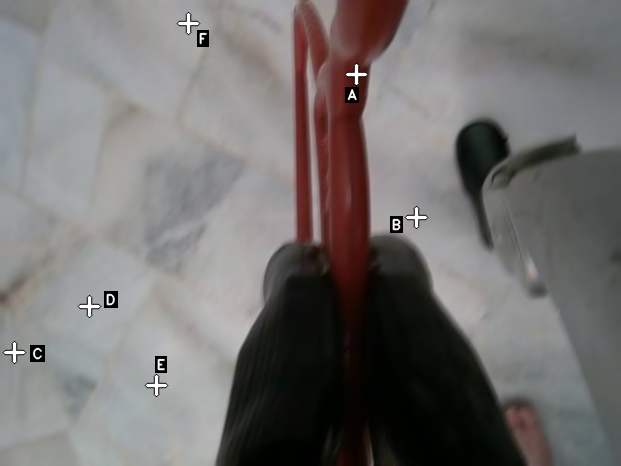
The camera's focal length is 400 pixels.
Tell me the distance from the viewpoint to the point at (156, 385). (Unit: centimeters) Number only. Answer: 80.5
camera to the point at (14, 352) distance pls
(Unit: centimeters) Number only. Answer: 86.2
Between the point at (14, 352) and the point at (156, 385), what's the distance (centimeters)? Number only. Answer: 35.0
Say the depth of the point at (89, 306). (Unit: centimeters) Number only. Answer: 79.2
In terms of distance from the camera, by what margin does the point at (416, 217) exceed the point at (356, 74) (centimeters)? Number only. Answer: 54.1
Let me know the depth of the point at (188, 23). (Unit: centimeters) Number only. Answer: 60.4
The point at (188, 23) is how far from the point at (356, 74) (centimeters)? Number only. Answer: 64.6
